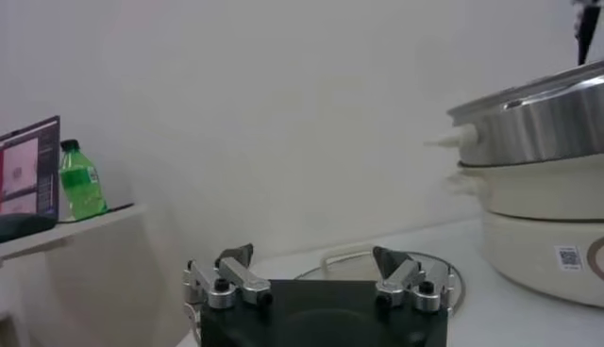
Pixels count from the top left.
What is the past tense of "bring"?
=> Brought
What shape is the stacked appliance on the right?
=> Round, like a cylinder
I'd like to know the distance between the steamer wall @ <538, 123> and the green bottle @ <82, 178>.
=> It's about 75.1 cm.
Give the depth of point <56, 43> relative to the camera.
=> It's 80.3 cm away.
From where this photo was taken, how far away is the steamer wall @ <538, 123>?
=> It's roughly 28.9 cm from the lens.
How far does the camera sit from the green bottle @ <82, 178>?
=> 62.4 cm.
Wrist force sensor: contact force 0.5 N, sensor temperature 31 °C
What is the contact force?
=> 0.5 N
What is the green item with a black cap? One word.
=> Bottle
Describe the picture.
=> A black and silver gripper faces a white surface with a stacked cream and steel cooking appliance on the right, while a screen and a bottle sit on a shelf to the left.
